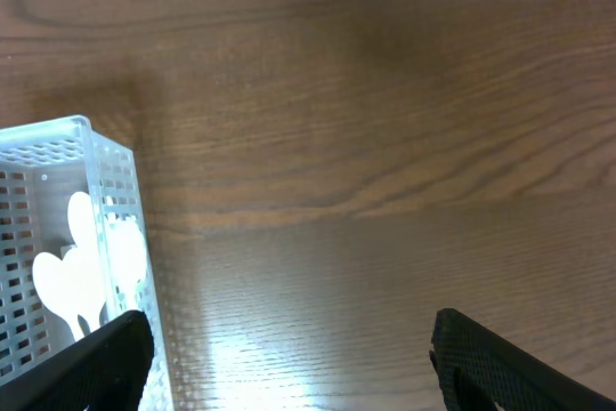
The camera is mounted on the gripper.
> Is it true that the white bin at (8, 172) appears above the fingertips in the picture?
yes
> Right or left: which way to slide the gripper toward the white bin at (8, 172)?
left
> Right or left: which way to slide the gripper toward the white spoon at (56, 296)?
left
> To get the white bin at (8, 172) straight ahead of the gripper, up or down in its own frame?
down
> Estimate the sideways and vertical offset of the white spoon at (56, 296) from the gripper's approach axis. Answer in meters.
left 0.21 meters, then down 0.15 meters
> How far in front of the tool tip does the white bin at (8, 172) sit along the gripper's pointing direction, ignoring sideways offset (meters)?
roughly 0.24 meters
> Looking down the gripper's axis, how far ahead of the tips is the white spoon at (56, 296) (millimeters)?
roughly 198 millimeters
